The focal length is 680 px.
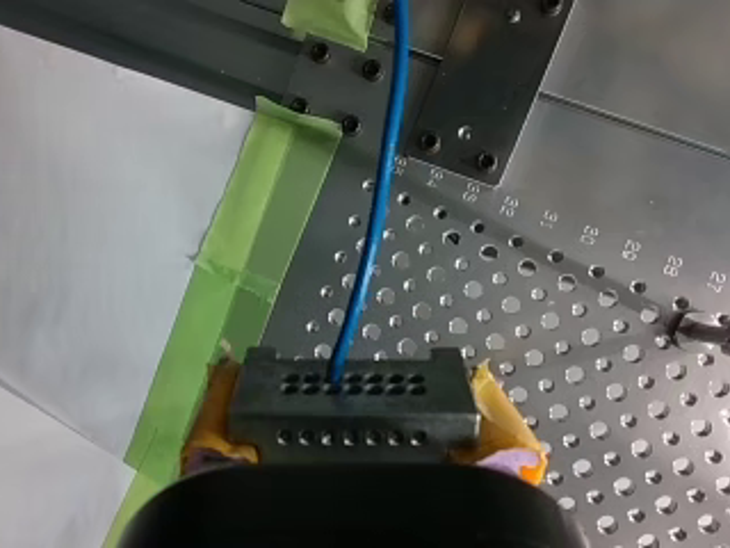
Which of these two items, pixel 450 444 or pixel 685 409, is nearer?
pixel 450 444

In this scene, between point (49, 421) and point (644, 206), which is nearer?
point (644, 206)

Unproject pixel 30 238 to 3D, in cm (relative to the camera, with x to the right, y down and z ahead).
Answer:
(-19.8, -2.1, 40.2)

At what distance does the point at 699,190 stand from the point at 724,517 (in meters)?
0.15

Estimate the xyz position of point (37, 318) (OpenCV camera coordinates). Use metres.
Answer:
(-0.193, 0.026, 0.399)

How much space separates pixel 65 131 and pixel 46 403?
159mm

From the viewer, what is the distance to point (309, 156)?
366mm

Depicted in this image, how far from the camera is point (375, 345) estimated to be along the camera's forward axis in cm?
35.5

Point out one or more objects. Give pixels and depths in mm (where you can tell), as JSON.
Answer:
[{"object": "blue cable", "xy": [375, 215]}, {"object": "black connector", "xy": [354, 403], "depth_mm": 114}]

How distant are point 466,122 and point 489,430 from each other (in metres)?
0.25

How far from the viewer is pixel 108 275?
15.31 inches

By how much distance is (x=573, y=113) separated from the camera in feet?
1.11

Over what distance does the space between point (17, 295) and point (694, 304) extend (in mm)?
369

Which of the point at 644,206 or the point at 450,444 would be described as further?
the point at 644,206

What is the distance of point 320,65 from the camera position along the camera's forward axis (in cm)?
36.5

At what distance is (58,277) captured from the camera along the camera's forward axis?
1.303 ft

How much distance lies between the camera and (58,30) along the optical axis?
1.330 feet

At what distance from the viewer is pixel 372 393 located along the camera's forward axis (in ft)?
0.39
